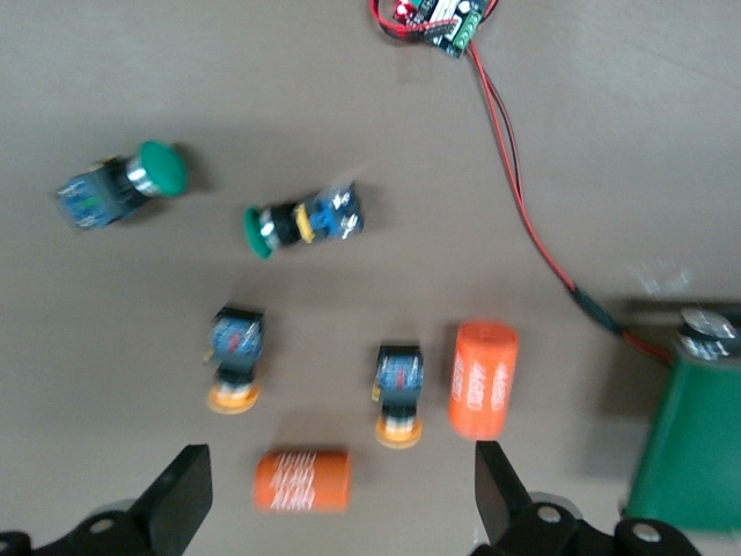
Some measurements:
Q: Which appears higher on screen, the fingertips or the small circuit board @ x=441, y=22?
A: The small circuit board @ x=441, y=22
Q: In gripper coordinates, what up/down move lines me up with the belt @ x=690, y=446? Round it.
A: 7 cm down
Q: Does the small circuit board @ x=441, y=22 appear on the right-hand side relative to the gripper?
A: Yes
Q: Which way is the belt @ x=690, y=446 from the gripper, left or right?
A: Right
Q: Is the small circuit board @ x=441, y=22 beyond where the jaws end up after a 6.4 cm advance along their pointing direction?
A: Yes
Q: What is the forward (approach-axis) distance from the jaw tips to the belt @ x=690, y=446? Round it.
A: Around 15 cm
